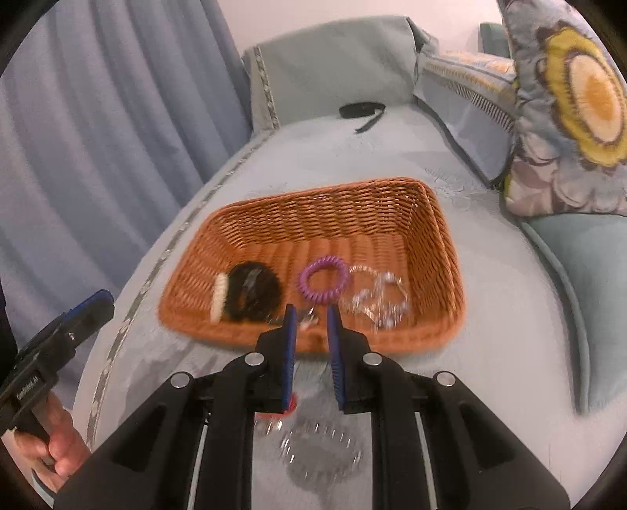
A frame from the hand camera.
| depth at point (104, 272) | 44.3 cm |
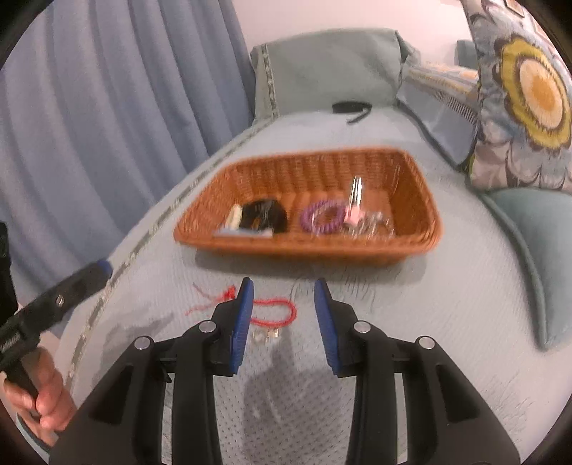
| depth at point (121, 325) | 22.6 cm |
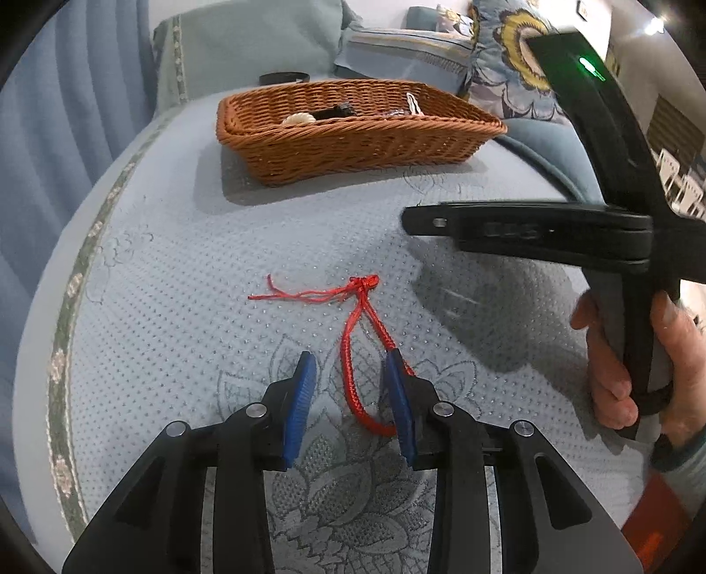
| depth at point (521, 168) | 32.4 cm |
